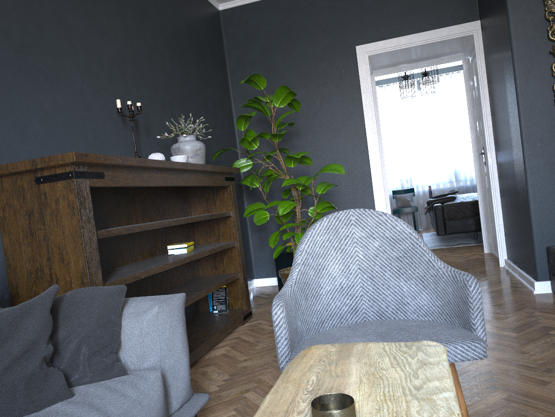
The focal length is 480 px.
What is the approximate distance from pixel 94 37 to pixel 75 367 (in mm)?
2194

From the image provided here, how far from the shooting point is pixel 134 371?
4.90ft

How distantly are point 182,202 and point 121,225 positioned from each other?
0.84 meters

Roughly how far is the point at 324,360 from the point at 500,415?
115 centimetres

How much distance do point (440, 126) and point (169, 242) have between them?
6.86 metres

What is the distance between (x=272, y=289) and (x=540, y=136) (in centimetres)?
275

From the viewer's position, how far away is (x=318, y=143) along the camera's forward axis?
4891 millimetres

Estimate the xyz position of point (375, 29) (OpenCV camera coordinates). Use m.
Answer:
(0.96, -1.82, 4.67)

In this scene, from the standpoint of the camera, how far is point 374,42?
4.65 metres

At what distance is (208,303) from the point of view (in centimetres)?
380

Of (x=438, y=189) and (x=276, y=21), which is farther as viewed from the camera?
(x=438, y=189)

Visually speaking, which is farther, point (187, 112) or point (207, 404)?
point (187, 112)

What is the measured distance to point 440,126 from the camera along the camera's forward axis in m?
8.84

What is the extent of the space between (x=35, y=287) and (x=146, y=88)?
1843 mm

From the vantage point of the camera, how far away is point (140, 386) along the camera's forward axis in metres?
1.41

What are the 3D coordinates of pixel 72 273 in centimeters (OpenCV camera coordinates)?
(-84, 23, 197)

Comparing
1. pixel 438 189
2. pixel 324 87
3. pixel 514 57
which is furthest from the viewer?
pixel 438 189

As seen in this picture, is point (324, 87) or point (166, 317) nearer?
point (166, 317)

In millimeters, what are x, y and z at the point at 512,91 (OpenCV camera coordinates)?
(1693, -895, 3454)

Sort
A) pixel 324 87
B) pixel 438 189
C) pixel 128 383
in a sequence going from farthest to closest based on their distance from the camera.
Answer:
pixel 438 189
pixel 324 87
pixel 128 383

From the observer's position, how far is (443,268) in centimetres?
159

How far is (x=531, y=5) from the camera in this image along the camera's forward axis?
3.30 m

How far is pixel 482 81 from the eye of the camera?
14.5 ft
